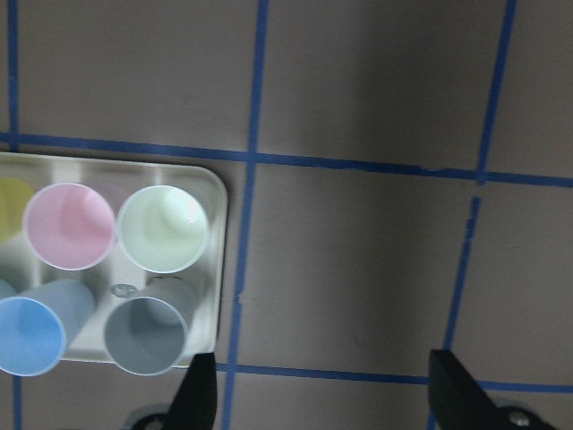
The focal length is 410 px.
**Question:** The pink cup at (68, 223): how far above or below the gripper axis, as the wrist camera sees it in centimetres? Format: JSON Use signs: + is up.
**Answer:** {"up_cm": 2.7}

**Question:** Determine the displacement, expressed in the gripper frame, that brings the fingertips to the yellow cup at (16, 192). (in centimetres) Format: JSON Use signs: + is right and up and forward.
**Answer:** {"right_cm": -27.9, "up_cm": 5.5, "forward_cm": 25.0}

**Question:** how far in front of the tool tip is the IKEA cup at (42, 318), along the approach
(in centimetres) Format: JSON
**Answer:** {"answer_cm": 23.5}

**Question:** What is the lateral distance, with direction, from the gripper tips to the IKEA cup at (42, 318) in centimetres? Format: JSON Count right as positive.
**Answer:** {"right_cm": -25.2}

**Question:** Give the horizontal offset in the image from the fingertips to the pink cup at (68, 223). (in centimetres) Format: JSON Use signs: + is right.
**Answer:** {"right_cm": -21.6}

